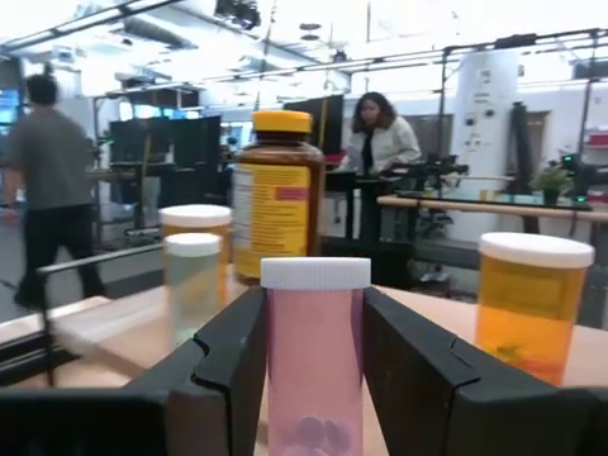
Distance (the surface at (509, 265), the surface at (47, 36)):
617.1 centimetres.
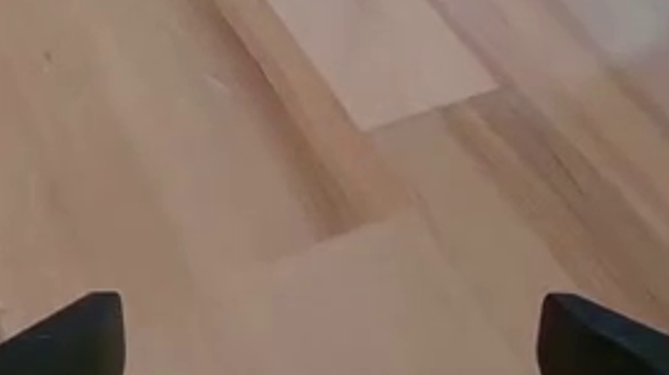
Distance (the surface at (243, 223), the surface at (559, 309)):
8.9 centimetres.
